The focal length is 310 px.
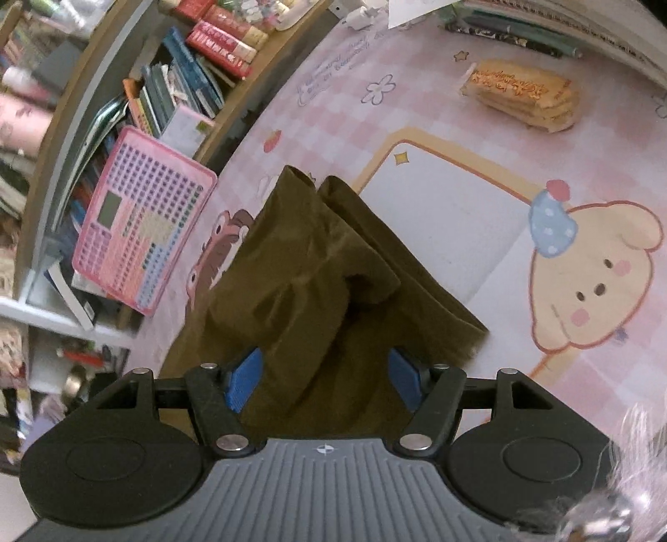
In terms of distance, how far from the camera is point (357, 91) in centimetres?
29.3

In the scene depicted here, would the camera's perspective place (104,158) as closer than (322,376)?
No

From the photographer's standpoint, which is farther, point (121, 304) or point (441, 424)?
point (121, 304)

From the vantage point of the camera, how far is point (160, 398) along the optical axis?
8.1 centimetres

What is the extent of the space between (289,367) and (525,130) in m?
0.227

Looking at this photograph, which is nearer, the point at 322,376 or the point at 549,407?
the point at 549,407

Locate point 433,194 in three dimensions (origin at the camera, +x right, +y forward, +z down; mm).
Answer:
(76, 199, -57)

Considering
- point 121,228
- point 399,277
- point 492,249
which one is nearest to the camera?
point 492,249

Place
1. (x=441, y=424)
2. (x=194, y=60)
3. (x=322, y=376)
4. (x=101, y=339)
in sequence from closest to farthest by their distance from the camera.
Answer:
(x=441, y=424) < (x=322, y=376) < (x=194, y=60) < (x=101, y=339)

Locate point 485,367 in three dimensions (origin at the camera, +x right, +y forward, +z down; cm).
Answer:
(8.7, 14.6, 4.8)

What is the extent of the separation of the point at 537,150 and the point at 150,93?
57.0 cm

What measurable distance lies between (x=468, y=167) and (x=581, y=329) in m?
0.125

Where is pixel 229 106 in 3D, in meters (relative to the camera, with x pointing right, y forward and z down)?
(-0.165, 0.474, -0.304)

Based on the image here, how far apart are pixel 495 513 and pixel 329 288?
0.535ft

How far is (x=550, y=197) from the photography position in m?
0.140

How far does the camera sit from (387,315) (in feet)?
0.621

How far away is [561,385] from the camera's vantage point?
4.48 inches

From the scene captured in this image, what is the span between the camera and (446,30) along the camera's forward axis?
0.740 feet

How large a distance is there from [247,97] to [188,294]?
0.339 metres

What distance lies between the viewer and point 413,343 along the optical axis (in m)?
0.174

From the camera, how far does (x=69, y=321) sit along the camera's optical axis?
517mm

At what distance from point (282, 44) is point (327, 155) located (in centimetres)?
30.9

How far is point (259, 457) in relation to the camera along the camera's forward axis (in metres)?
0.052
